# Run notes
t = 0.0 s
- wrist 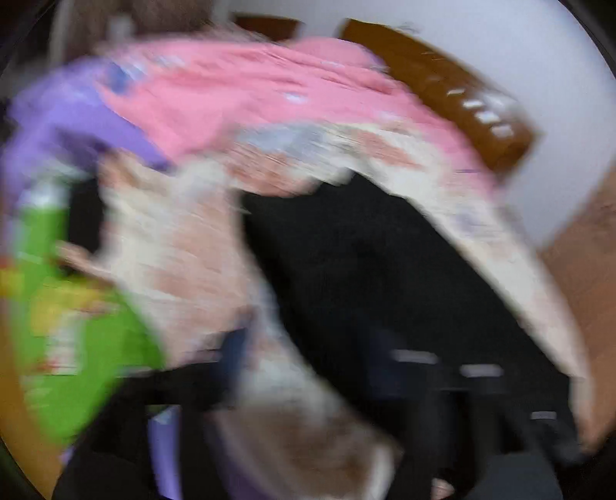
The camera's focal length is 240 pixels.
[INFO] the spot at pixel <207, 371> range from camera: 2.7 in
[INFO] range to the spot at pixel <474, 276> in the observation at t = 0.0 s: 8.0 in
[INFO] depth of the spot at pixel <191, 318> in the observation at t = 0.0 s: 4.7 in
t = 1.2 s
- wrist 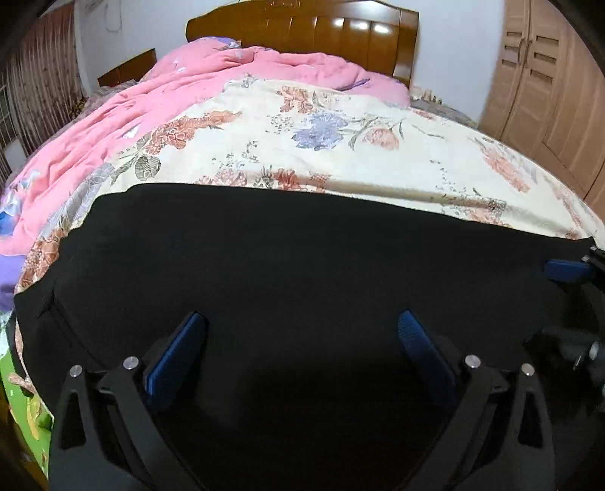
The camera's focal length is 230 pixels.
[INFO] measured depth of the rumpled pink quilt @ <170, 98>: 20.4 in
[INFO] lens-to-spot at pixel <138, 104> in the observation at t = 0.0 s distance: 10.2 in
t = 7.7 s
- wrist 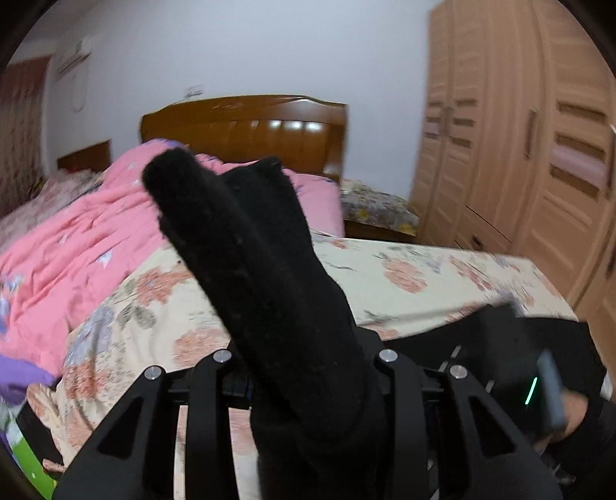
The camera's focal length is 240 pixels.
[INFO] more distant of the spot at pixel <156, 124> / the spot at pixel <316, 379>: The spot at pixel <156, 124>
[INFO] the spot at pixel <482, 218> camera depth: 34.5 in
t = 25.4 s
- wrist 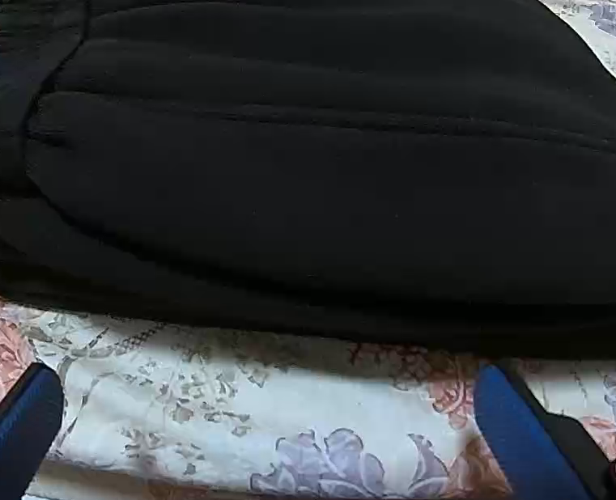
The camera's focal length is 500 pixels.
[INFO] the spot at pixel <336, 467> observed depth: 5.5 in
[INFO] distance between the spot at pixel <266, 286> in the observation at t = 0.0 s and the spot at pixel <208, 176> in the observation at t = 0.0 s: 3.8 in
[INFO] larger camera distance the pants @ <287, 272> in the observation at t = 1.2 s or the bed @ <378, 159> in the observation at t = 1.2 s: The bed
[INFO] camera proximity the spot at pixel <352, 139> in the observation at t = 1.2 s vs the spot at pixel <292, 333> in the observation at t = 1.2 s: The spot at pixel <292, 333> in the observation at t = 1.2 s
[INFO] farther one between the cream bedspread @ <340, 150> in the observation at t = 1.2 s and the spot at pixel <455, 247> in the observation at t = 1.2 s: The cream bedspread @ <340, 150> in the observation at t = 1.2 s
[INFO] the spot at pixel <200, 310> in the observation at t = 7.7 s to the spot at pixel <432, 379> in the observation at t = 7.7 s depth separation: 10.6 in
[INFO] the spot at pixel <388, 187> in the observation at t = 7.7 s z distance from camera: 71.1 in
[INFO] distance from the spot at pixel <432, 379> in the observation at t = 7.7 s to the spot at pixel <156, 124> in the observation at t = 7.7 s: 89.5 in
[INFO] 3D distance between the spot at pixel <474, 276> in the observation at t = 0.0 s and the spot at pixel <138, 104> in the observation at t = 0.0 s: 21.1 in
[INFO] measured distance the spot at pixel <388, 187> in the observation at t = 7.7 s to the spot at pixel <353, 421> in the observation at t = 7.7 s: 77.1 in
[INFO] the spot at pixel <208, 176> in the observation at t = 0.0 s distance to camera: 6.5 in
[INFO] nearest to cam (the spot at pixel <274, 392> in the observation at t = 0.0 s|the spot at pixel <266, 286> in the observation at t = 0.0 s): The spot at pixel <274, 392> in the observation at t = 0.0 s
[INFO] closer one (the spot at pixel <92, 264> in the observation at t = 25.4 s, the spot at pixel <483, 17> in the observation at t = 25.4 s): The spot at pixel <92, 264> in the observation at t = 25.4 s
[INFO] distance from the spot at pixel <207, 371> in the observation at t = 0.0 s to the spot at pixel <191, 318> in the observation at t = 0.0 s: 2.3 in
